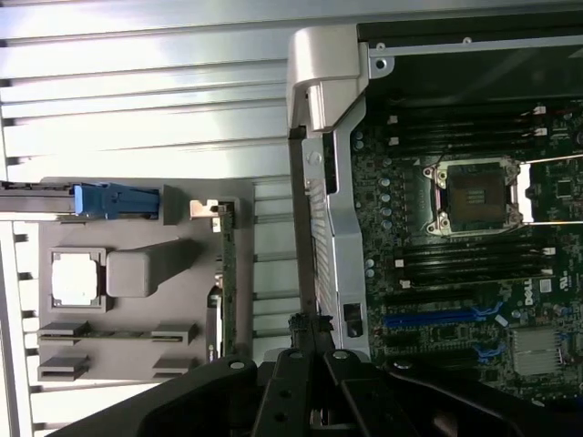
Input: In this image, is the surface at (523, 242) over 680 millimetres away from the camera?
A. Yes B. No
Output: B
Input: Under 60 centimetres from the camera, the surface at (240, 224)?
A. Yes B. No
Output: A
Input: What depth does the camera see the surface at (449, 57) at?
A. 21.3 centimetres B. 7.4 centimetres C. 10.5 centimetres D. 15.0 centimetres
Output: A
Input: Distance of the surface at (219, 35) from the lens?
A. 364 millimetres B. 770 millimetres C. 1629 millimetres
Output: A
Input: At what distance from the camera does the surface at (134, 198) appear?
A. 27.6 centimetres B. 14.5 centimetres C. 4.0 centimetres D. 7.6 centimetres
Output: A
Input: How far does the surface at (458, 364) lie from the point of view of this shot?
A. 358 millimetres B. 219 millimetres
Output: A
